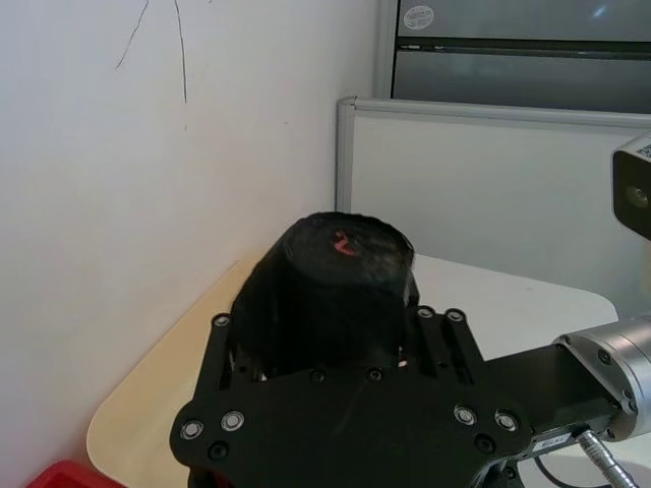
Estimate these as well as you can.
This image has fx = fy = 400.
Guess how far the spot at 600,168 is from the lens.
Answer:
69.8 cm
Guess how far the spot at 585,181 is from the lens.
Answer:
71.6 cm
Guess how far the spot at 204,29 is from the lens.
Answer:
40.5 cm
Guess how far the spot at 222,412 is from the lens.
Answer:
10.3 cm
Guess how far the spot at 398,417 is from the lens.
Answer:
10.0 cm
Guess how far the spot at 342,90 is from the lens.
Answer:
81.8 cm
